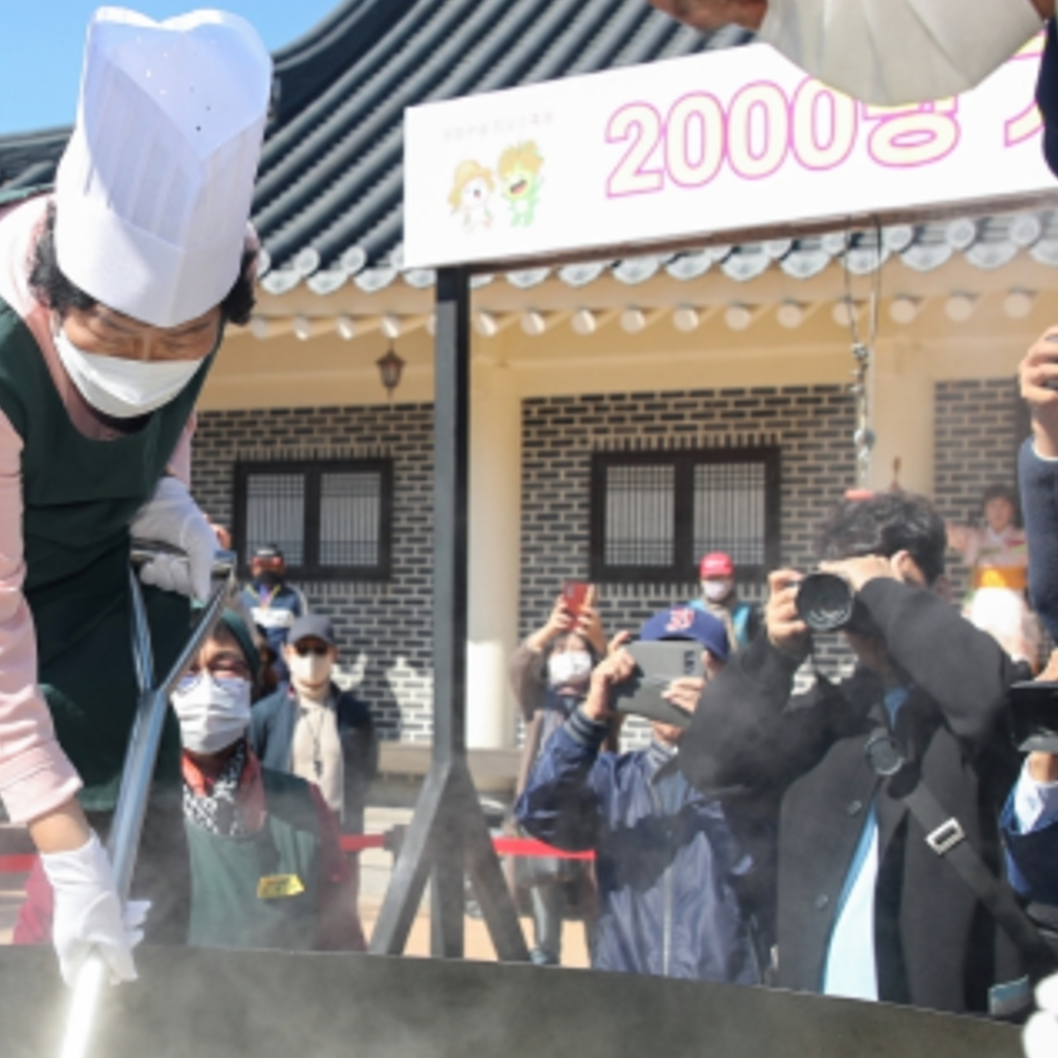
Operator: Please report the distance between the lens and the person holding smartphone at (x=879, y=775).
A: 1.20 m
B: 2.05 m
C: 3.52 m
Robot: C
Operator: Say the depth of pixel (x=932, y=45).
A: 0.74 m
B: 1.48 m
C: 2.98 m
D: 5.97 m
Robot: B
Operator: Distance from camera: which is greater, pixel (x=826, y=185) or pixel (x=121, y=275)?
A: pixel (x=121, y=275)
B: pixel (x=826, y=185)
Robot: B
Operator: From the person holding smartphone at (x=879, y=775), how far is pixel (x=932, y=45)?
A: 1.36 m
B: 2.21 m
Robot: B
Operator: What is the Euclidean distance between pixel (x=732, y=101) and pixel (x=121, y=275)?
A: 3.55 m
B: 1.67 m
Robot: B
